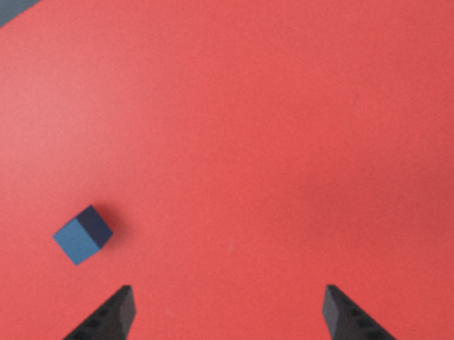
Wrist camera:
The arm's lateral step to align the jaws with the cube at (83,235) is 10.5 cm left.
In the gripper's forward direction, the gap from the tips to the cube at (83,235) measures 8.0 cm.
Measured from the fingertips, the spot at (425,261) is 21.2 cm away.
